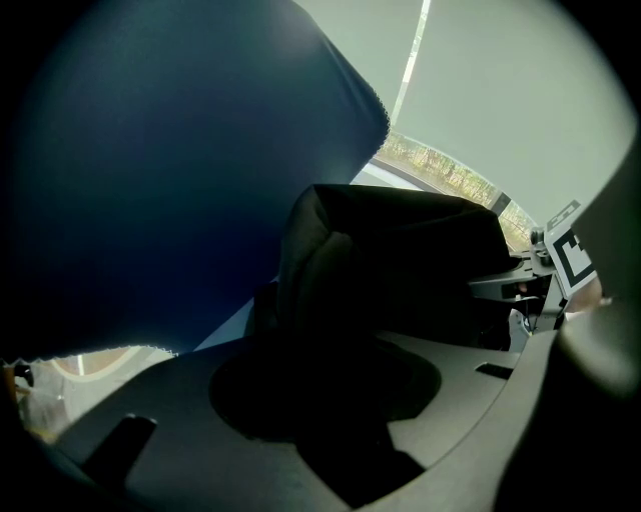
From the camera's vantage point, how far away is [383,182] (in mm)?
836

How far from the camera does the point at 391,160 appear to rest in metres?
1.04

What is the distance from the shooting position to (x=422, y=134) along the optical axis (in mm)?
675

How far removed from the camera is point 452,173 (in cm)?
74.8

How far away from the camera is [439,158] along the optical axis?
722 mm

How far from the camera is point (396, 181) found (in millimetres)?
891

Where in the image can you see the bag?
(401, 261)

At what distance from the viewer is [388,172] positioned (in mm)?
1020

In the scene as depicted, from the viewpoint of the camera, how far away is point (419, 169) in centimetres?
92.5
